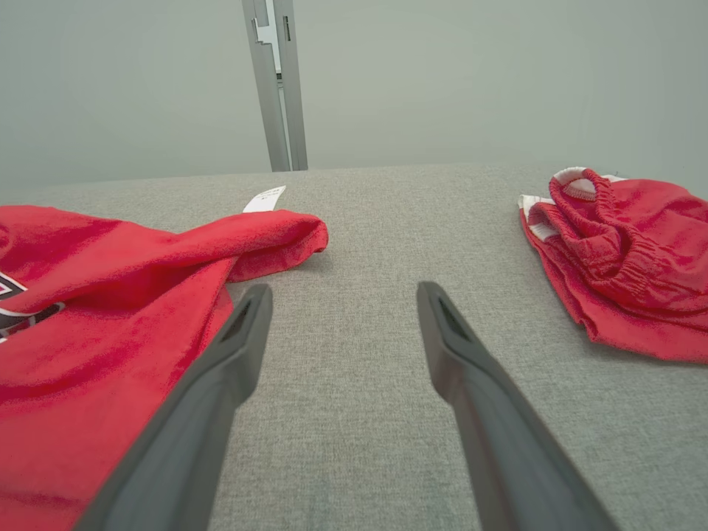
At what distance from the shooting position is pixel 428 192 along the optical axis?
37.0 centimetres

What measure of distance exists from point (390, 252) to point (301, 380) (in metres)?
0.127

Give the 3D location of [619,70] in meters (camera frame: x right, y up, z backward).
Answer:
(0.468, 0.344, -0.647)

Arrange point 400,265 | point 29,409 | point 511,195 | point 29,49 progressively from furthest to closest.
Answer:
1. point 29,49
2. point 511,195
3. point 400,265
4. point 29,409

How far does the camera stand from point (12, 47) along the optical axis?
1.846 feet

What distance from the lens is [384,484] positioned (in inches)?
6.37

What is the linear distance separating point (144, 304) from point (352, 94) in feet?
1.856

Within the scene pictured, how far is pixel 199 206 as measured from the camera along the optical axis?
0.347 m

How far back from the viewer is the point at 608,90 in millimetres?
668

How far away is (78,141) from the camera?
0.669 m

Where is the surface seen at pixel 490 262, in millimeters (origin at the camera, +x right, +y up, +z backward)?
(100, 2, -274)

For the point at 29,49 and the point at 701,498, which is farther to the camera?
the point at 29,49

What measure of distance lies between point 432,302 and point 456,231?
223mm

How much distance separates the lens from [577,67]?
64.3 centimetres

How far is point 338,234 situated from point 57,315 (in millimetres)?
198

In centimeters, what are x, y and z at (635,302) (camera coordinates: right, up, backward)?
(16.5, -2.1, -22.0)

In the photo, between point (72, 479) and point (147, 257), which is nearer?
point (72, 479)

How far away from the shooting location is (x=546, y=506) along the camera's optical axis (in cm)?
5.6

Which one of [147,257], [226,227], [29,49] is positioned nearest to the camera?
[147,257]

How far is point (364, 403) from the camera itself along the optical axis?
18.8cm

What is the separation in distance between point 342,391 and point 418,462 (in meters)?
0.049

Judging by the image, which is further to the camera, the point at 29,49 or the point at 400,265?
the point at 29,49

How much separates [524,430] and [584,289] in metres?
0.206
